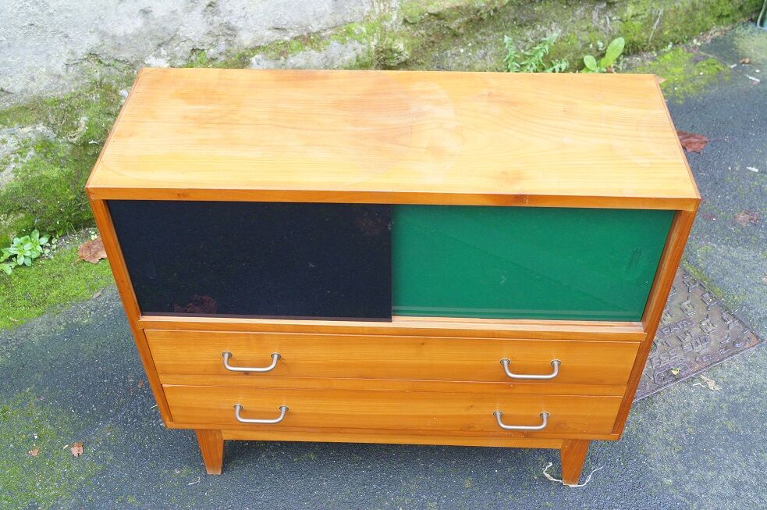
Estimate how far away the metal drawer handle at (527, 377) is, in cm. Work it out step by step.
Opposite edges: (502, 368), (560, 370)
Physical size ≈ 11.1 cm
Apparent size = √((560 - 502)² + (370 - 368)²) = 58 px
Focal length ≈ 830 px
Distance = focal length × physical size / apparent size = 830 × 11.1 / 58 = 158.8 cm
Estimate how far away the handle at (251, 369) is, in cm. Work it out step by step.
Opposite edges: (222, 361), (278, 363)
Physical size ≈ 10.9 cm
Apparent size = √((278 - 222)² + (363 - 361)²) = 56 px
Distance = focal length × physical size / apparent size = 830 × 10.9 / 56 = 161.6 cm
